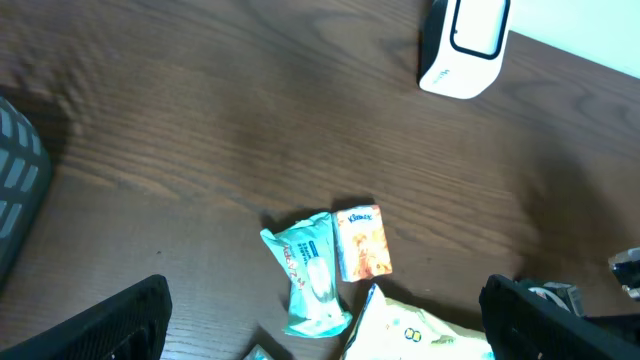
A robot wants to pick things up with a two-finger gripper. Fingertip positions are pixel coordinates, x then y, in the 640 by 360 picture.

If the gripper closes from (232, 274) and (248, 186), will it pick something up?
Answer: No

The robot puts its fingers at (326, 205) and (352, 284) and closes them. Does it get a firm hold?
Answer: Yes

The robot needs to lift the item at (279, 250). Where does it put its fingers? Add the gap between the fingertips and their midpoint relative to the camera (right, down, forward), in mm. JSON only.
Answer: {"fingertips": [[321, 206], [348, 285]], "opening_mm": 89, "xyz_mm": [13, 70, 352]}

